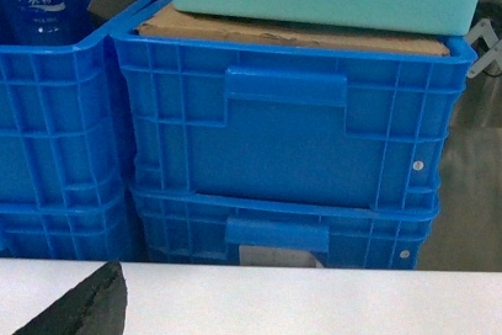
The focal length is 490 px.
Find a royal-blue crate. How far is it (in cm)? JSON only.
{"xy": [240, 121], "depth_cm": 44.5}
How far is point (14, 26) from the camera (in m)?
0.761
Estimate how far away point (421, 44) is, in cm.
45.1
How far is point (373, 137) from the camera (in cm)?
44.2
